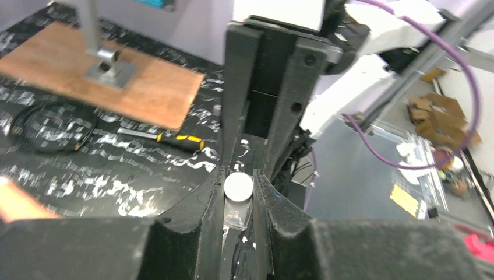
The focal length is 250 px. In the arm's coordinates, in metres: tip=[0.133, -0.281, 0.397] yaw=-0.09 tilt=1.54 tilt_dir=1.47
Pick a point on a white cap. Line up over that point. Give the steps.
White cap: pixel (239, 184)
Spot straight below the gripper: below the image
Error right in the image ~ -0.003 m
Error up in the image ~ -0.014 m, after correcting for the viewing angle (in raw pixels, the point is above the landing spot)
Image right, in the arm's axes = (cos(yaw), sin(yaw)) = (cos(-0.09), sin(-0.09)) = (0.996, -0.090)
Image up, in the arm's axes = (-sin(yaw), cos(yaw)) = (0.090, 0.996)
Move = error right * image right + error up * image up = -0.003 * (0.996, -0.090) + (-0.014) * (0.090, 0.996) = (-0.004, -0.014) m
New position = tip + move = (0.133, -0.281) + (-0.004, -0.014) = (0.129, -0.295) m
Length of the move = sqrt((-0.004)**2 + (-0.014)**2) = 0.015 m
Lined up to begin with (within 0.02 m)? 0.015 < 0.02, so yes
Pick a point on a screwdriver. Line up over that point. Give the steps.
Screwdriver: pixel (189, 143)
Spot straight below the gripper: below the image
Error right in the image ~ -0.013 m
Error up in the image ~ 0.277 m
Image right, in the arm's axes = (cos(yaw), sin(yaw)) = (cos(-0.09), sin(-0.09)) = (0.996, -0.090)
Image up, in the arm's axes = (-sin(yaw), cos(yaw)) = (0.090, 0.996)
Move = error right * image right + error up * image up = -0.013 * (0.996, -0.090) + 0.277 * (0.090, 0.996) = (0.012, 0.277) m
New position = tip + move = (0.133, -0.281) + (0.012, 0.277) = (0.145, -0.004) m
Length of the move = sqrt(0.012**2 + 0.277**2) = 0.277 m
Lined up to begin with (within 0.02 m)? 0.277 >= 0.02, so no
